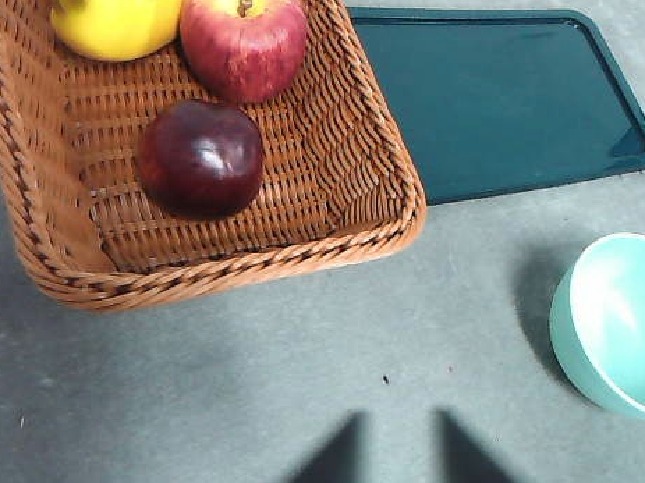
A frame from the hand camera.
The estimated width of the plum @ (199, 157) is 6 cm.
Taking depth into account, the tray @ (496, 99) and the bowl @ (642, 326) are 20 cm apart.
The apple @ (245, 27) and the basket @ (365, 123) sit about 8 cm from each other.
